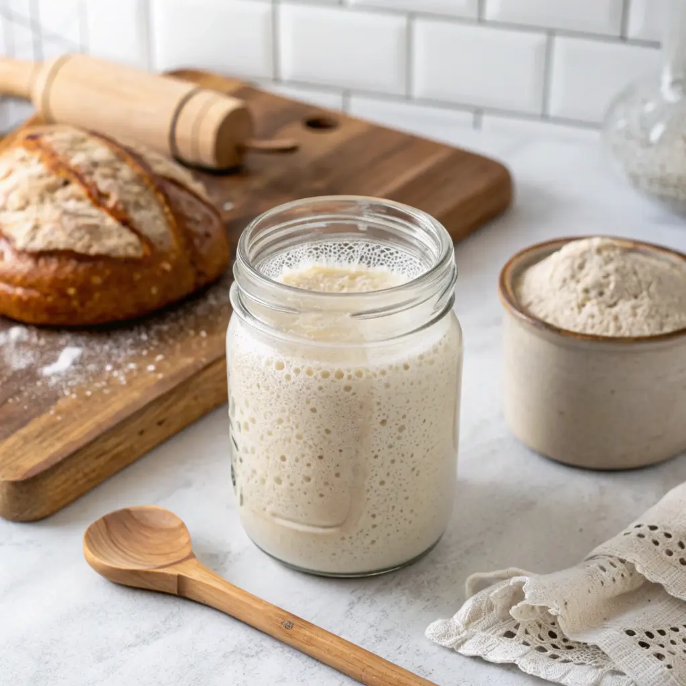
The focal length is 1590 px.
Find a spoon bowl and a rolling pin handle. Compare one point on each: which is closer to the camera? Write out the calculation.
Spoon bowl: at (137, 540), depth ≈ 59.3 cm
Rolling pin handle: at (272, 145), depth ≈ 82.4 cm
Depths: 59.3 < 82.4
Closer: spoon bowl
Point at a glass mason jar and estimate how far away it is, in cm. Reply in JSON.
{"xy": [344, 388], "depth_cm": 55.1}
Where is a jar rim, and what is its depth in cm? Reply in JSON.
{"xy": [348, 298], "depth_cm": 54.3}
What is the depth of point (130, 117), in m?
0.83
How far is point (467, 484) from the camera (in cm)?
63.8
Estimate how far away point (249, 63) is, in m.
0.95
